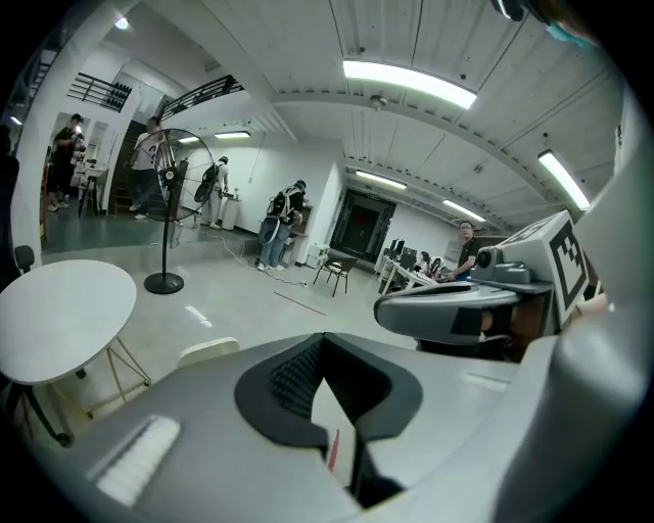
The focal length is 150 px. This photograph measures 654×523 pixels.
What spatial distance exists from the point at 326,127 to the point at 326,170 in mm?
843

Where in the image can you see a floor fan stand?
[164,281]

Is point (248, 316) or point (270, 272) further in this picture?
point (270, 272)

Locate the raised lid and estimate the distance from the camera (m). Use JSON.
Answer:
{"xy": [206, 350], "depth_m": 0.278}

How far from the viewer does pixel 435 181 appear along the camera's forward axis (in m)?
2.891

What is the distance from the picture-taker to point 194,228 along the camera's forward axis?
2.328 m

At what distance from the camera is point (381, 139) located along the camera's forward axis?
89.87 inches

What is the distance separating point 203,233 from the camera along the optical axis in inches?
88.14

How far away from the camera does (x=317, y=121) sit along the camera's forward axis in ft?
7.425

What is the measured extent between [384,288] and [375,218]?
8.183 feet

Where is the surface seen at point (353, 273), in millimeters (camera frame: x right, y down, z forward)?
(843, 438, 4295)

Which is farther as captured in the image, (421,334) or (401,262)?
(401,262)

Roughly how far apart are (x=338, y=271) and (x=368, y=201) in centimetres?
323.4

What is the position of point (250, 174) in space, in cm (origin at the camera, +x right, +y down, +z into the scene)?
(-173.4, -201.1, 323.6)

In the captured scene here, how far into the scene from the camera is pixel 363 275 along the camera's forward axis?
4404mm

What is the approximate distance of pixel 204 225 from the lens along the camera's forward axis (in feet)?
9.224

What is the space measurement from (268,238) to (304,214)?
1.003 meters

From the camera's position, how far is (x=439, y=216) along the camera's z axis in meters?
4.134

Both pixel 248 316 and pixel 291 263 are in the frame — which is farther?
pixel 291 263
